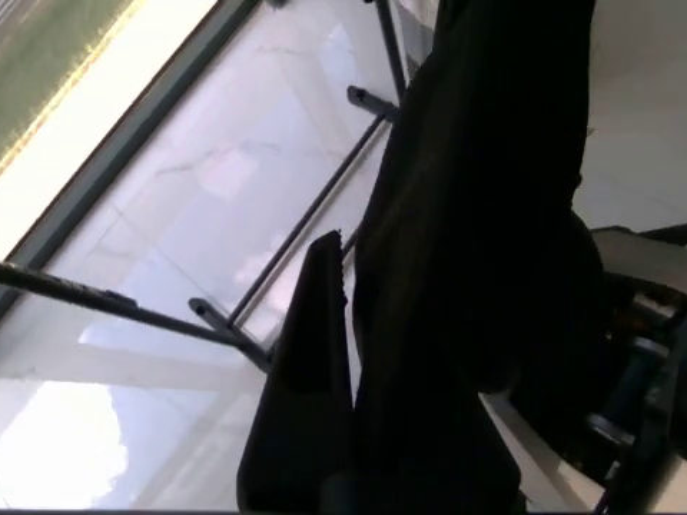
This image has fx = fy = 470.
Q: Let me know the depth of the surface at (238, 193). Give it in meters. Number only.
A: 1.30
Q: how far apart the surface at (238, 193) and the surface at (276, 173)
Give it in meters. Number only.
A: 0.12
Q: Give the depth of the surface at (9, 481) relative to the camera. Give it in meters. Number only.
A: 1.19
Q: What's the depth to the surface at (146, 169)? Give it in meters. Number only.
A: 1.40
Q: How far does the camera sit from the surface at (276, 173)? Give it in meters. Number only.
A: 1.29
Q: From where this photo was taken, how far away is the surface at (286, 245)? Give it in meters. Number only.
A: 1.23
